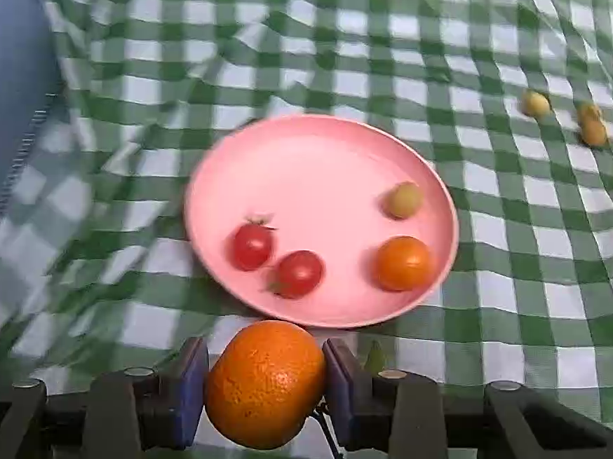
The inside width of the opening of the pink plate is 7.4 inches.
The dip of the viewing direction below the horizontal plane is 52°.
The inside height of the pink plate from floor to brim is 0.8 inches.
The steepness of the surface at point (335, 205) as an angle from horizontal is 1°.
